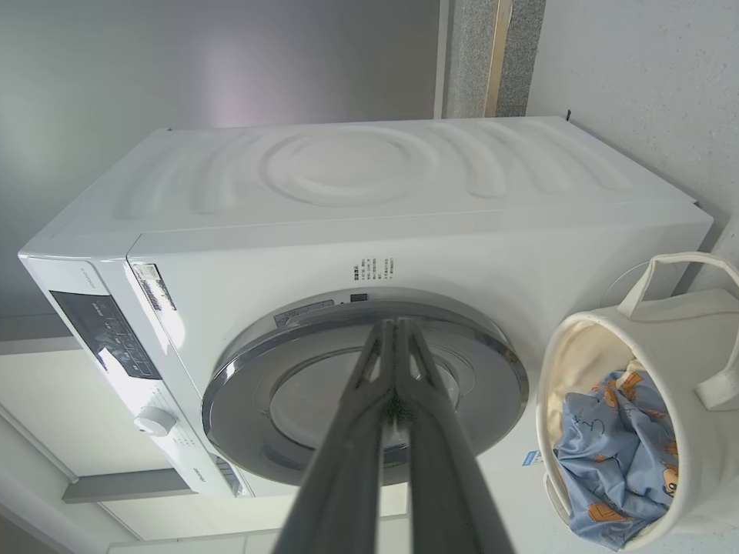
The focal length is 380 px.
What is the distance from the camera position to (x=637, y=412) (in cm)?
39.1

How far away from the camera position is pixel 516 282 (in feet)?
1.537

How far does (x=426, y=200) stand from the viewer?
1.594 ft

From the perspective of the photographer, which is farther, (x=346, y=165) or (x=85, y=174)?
(x=85, y=174)

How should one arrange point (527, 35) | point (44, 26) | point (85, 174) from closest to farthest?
point (527, 35) → point (44, 26) → point (85, 174)

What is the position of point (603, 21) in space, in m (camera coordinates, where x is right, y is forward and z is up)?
(0.427, 0.641, 0.469)

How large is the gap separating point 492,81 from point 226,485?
1061mm

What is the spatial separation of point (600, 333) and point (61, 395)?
193.7 centimetres

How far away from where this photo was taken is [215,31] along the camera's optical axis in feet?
3.503

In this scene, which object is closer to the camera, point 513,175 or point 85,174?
point 513,175

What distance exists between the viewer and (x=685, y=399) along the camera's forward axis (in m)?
0.310

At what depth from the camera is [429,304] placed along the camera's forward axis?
454 mm

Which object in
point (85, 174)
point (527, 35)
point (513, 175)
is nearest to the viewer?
point (513, 175)

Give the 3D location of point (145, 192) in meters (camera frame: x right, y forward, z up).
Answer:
(-0.301, 0.522, 0.114)

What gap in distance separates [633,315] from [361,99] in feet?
3.456

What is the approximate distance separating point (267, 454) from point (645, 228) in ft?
2.131

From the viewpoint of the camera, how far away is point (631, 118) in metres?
0.599

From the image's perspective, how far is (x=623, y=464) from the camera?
38.6 cm

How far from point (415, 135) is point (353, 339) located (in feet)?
1.342

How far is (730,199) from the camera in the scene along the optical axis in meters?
0.437

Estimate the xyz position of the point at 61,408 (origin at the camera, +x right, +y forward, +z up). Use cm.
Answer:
(-128.1, 161.5, -55.0)

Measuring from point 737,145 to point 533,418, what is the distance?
0.529 m

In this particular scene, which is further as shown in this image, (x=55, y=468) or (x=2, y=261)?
(x=55, y=468)
